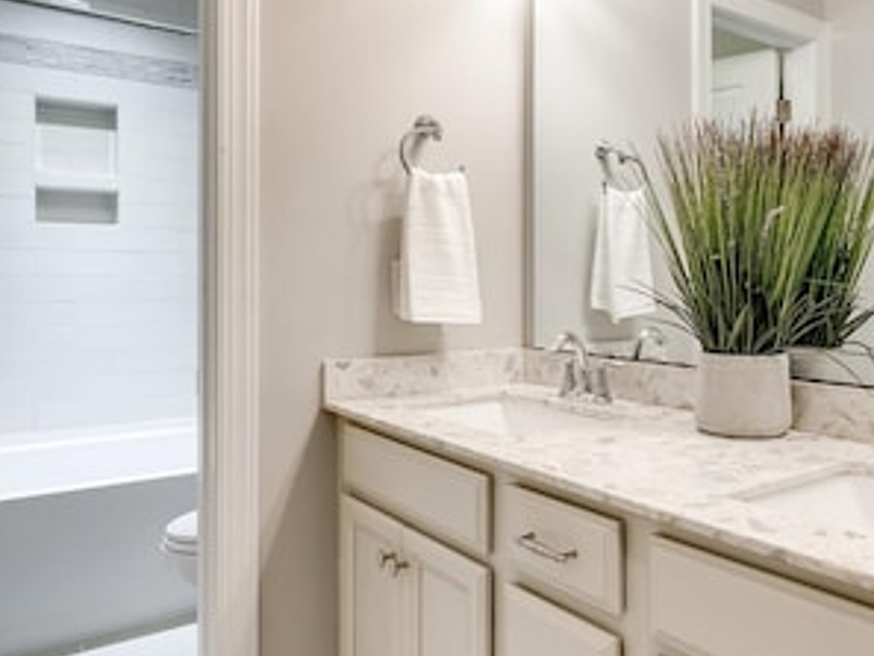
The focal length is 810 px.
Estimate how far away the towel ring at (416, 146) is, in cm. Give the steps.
Endpoints: (438, 120), (399, 163)
Physical size ≈ 13.4 cm
Size in the image = √((438 − 399)² + (163 − 120)²) = 58 px
Depth = focal length × physical size ÷ size in the image = 810 × 13.4 ÷ 58 = 187.1 cm
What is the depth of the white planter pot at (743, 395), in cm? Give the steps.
Endpoints: (694, 398), (792, 398)
Physical size ≈ 16.8 cm
Size in the image = 792 − 694 = 98 px
Depth = focal length × physical size ÷ size in the image = 810 × 16.8 ÷ 98 = 138.9 cm
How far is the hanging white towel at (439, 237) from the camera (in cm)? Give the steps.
Endpoints: (447, 170), (443, 326)
Physical size ≈ 35.4 cm
Size in the image = √((447 − 443)² + (326 − 170)²) = 156 px
Depth = focal length × physical size ÷ size in the image = 810 × 35.4 ÷ 156 = 183.8 cm
